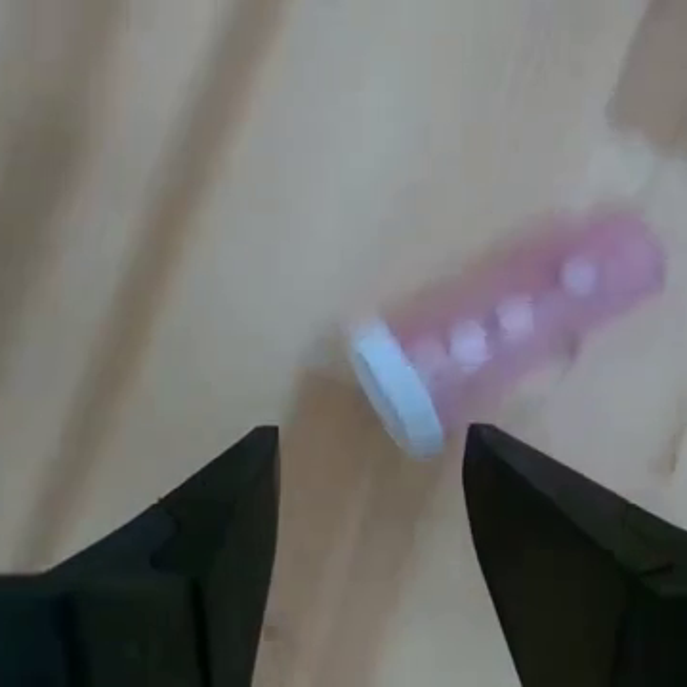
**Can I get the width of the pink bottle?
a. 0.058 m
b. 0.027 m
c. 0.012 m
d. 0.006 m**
b.

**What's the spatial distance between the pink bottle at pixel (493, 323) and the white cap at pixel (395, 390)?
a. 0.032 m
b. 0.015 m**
a.

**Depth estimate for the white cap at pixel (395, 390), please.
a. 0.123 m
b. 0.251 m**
a.

